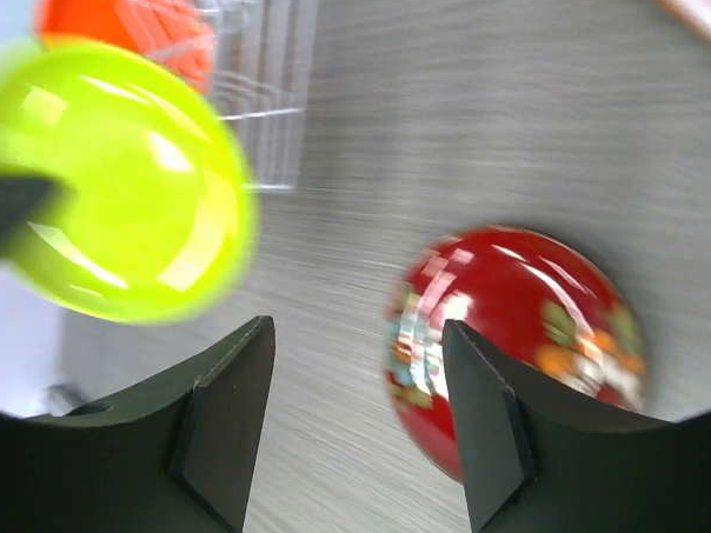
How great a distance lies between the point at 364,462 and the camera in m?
0.345

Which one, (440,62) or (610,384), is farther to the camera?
(440,62)

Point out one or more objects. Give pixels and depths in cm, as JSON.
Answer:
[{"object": "red plate", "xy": [523, 330], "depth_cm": 26.5}]

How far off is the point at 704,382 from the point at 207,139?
271mm

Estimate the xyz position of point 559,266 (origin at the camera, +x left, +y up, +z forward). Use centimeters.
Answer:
(-10.9, 0.0, 24.3)

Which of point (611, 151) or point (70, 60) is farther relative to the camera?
point (611, 151)

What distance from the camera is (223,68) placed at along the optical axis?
1.539 ft

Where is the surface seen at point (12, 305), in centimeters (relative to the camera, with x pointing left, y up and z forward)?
(51.9, -5.9, 70.1)

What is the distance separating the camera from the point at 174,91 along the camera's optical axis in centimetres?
22.2

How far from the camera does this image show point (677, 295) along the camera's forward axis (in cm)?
22.4

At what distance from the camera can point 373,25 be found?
34.8 cm

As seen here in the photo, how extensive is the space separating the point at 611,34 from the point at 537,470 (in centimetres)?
26.1

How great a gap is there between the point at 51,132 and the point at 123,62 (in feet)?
0.195

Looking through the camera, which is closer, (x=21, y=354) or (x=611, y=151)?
(x=611, y=151)

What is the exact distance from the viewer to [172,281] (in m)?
0.265

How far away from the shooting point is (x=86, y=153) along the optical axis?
0.804ft

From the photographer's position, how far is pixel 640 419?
0.068 metres

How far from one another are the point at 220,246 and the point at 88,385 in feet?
1.741
